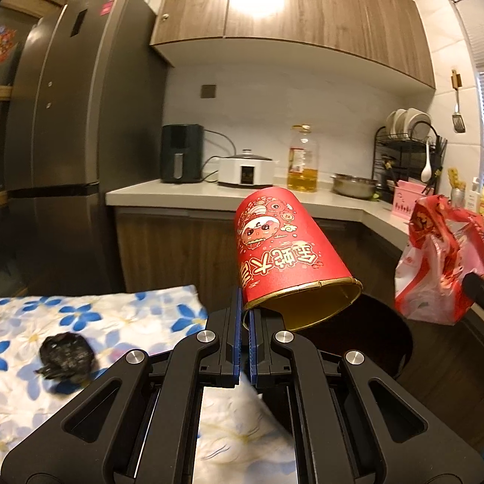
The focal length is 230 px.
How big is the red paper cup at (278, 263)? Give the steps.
True span ≈ 9.7 cm
Endpoints: (237, 209), (321, 321)
Apparent span = √((321 - 237)² + (321 - 209)²) = 140 px
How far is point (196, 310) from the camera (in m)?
0.431
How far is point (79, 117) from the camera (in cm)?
55.1
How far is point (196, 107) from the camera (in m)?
1.156
